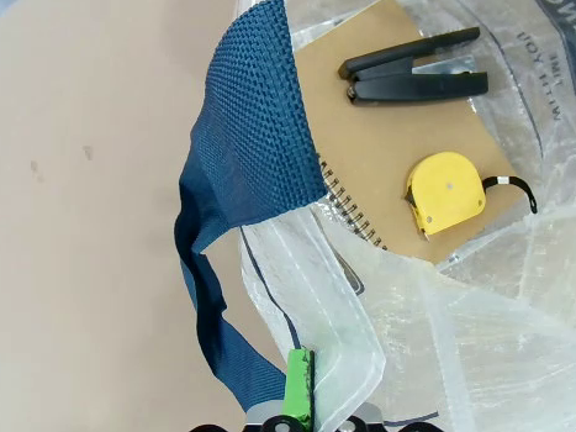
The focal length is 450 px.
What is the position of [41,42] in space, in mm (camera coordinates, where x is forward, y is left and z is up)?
(361, 236, 167)

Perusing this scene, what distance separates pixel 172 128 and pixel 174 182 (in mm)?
45

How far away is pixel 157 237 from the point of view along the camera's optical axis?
37.2 centimetres

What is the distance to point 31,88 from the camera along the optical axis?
36.2 centimetres

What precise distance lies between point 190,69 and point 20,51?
17.8 cm

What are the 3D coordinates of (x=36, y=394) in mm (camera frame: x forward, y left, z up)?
(368, 251, -169)

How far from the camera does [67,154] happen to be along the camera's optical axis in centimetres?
36.6

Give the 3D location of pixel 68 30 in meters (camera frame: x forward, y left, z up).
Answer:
(0.362, 0.207, 0.176)

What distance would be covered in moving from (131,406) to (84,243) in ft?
0.509

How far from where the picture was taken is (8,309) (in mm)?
365

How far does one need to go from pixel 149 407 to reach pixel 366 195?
272 mm

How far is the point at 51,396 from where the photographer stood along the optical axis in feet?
1.210

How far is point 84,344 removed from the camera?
370 millimetres

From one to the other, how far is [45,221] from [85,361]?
0.132 meters

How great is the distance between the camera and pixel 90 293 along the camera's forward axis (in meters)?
0.370

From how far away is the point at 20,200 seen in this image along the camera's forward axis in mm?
364

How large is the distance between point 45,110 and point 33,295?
169mm

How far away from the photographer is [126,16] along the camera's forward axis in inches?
14.37
